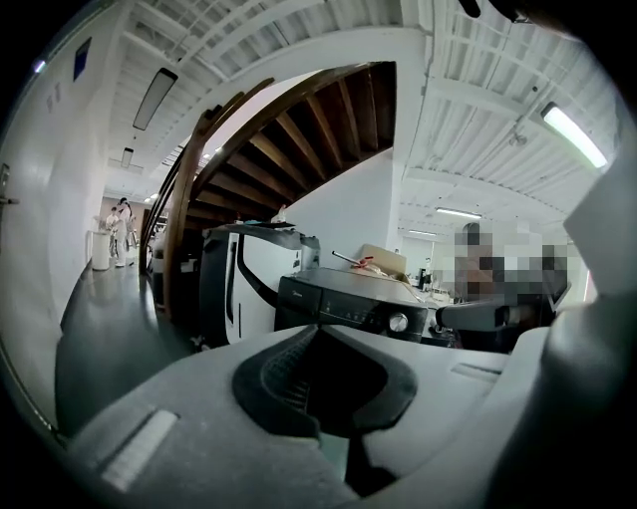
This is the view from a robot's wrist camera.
Find the distance between the wooden staircase @ 267,130 and the machine @ 342,296. Report lengths in mm. Leave out the unit. Answer: 1478
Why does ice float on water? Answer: Ice floats because it is less dense than liquid water.
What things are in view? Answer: Stairs, appliances, ceiling lights, a door, people
Which has more distance from the camera: the spot at 428,322 or the point @ 400,322? Answer: spot at 428,322
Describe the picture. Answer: A wide-angle view of an indoor space with a wooden staircase, appliances below it, a hallway on the left and a pixelated area on the right.
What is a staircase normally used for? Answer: It is used for walking up or down between floors.
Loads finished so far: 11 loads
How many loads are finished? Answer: 11 loads are finished.
Checking: how far is the machine @ 342,296 from my camera right now? Report lengths in mm. Leave out the unit. Answer: 544
